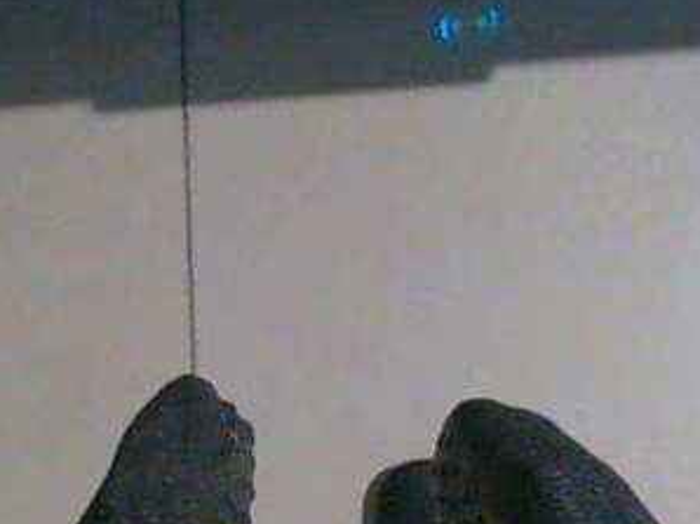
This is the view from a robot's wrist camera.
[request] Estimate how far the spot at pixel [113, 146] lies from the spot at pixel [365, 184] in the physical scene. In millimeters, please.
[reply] Approx. 179 millimeters
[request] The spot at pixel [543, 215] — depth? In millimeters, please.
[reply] Approx. 656 millimeters
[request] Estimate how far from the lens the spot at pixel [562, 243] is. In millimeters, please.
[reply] Approx. 653 millimeters
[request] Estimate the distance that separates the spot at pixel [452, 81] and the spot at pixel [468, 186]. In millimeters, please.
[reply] Approx. 72 millimeters
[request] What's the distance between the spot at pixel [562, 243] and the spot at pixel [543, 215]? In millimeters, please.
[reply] Approx. 23 millimeters
